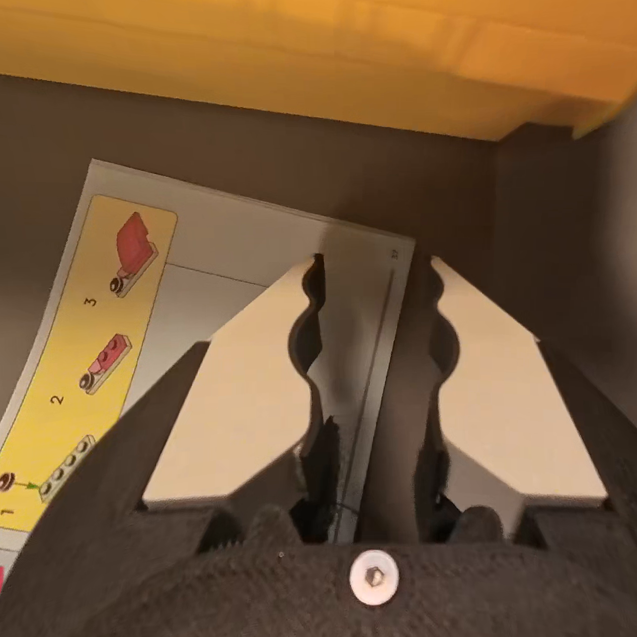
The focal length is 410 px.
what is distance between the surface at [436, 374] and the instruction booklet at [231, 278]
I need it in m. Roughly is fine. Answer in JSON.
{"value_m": 0.09}
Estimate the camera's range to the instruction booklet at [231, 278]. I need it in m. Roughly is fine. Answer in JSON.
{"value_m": 0.16}
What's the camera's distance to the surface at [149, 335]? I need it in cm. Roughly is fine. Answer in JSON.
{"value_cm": 16}
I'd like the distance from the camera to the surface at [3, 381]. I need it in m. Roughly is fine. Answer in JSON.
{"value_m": 0.16}
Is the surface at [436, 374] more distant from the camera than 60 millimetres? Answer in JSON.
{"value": true}
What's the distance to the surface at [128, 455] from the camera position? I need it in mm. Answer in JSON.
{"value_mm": 75}
